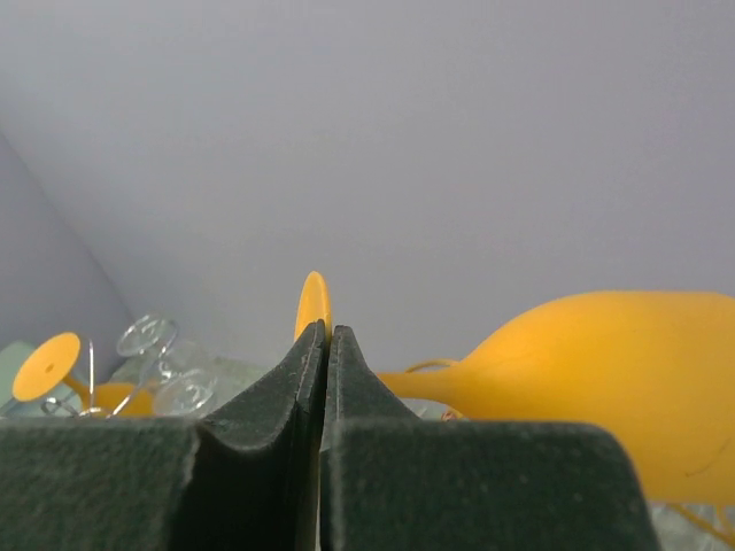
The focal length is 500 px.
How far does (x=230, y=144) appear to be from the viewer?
1.926 feet

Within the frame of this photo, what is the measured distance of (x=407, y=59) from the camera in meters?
0.431

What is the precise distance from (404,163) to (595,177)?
175 millimetres

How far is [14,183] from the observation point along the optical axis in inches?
31.65

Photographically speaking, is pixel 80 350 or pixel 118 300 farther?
pixel 118 300

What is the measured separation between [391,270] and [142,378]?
300mm

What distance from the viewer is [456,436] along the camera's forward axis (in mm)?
33

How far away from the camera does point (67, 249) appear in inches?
35.30

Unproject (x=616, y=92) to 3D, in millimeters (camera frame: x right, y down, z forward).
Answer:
(186, -138, 378)

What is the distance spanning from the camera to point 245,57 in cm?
50.1

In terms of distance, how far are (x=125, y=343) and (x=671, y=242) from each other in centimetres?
50.5

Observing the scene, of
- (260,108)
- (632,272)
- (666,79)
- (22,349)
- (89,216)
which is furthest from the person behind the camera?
(89,216)

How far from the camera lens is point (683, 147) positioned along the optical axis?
1.254 feet

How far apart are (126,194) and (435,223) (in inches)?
19.43

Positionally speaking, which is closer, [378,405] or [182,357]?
[378,405]

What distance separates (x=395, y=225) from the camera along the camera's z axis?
560mm

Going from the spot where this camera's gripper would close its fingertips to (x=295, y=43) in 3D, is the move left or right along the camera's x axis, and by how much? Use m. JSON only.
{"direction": "left", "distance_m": 0.057}

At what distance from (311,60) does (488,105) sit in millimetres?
173

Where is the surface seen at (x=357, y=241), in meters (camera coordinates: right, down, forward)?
(-0.012, -0.041, 0.603)

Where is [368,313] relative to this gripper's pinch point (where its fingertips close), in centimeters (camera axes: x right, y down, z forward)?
(1.2, 3.4, 53.1)

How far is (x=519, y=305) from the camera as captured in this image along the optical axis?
1.827 ft

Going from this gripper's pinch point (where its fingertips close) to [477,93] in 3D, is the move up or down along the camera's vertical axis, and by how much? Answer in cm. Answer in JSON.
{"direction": "up", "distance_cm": 17.3}

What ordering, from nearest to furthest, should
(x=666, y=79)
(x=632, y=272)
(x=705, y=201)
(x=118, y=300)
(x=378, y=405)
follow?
(x=378, y=405)
(x=666, y=79)
(x=705, y=201)
(x=632, y=272)
(x=118, y=300)

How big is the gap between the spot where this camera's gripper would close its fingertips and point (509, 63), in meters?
0.335

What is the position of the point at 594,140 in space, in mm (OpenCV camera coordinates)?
(183, -109, 408)

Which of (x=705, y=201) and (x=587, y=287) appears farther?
(x=587, y=287)

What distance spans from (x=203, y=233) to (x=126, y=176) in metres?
0.140
